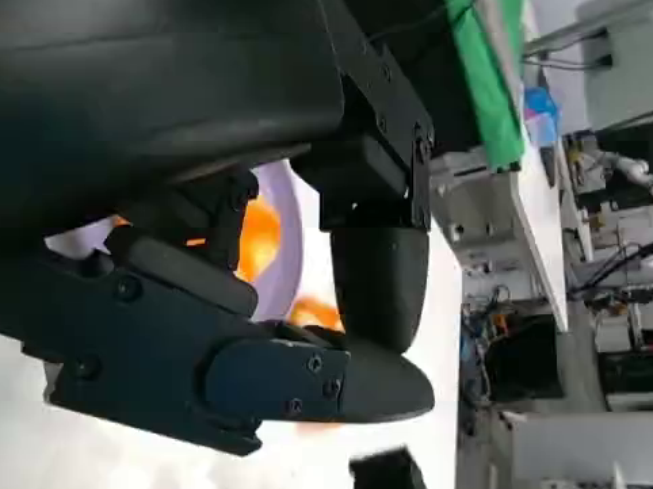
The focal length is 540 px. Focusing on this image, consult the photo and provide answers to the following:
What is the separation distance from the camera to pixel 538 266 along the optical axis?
4.043 ft

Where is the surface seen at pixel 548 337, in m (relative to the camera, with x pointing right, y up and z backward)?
(1.059, -0.448, -2.482)

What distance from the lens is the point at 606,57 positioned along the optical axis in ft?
4.529

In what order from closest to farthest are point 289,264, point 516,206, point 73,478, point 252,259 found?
point 73,478
point 252,259
point 289,264
point 516,206

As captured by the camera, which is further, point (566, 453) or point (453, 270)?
point (566, 453)

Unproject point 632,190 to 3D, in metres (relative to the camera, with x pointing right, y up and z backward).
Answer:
(1.373, 0.246, -2.338)

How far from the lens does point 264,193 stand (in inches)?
16.63

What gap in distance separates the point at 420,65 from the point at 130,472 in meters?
0.808

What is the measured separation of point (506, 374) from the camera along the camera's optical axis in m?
2.498

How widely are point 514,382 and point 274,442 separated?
2.337 metres

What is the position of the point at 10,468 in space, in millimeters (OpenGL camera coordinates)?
(-135, -96, -228)

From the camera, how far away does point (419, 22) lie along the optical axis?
2.807ft

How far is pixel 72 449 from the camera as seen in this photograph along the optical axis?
0.253m

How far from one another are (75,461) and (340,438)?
25.2 centimetres

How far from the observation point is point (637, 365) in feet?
16.091

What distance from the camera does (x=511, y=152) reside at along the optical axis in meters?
0.998

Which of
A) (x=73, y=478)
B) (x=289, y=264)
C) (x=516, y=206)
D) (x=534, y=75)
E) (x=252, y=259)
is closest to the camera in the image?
(x=73, y=478)

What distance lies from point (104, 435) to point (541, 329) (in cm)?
254.5

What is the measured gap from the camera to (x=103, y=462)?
265 millimetres

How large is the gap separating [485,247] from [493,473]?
165.1 centimetres

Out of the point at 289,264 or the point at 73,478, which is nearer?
the point at 73,478

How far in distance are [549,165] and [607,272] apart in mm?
1000

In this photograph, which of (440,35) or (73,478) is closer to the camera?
(73,478)
